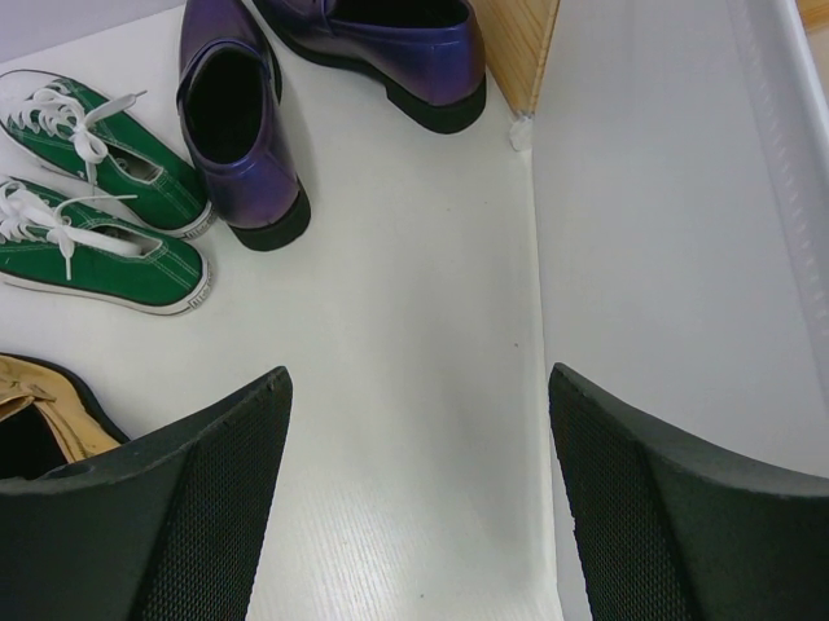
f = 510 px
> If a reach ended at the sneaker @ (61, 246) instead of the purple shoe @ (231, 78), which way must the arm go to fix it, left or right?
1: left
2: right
2
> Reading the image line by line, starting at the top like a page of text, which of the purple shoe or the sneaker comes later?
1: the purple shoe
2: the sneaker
2
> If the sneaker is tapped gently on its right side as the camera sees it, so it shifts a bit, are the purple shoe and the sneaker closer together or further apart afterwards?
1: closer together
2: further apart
2
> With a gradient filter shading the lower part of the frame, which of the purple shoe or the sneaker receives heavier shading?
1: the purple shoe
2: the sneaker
2
